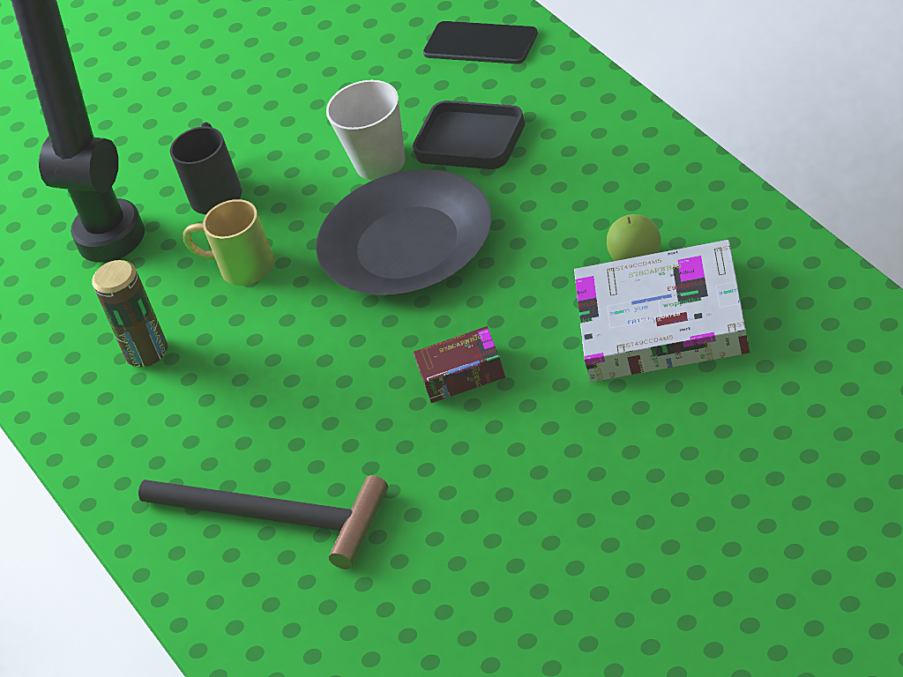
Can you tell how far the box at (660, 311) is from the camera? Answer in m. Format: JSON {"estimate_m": 2.81}
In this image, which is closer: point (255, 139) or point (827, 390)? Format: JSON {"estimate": "point (827, 390)"}
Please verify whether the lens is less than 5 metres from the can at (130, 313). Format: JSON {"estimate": true}
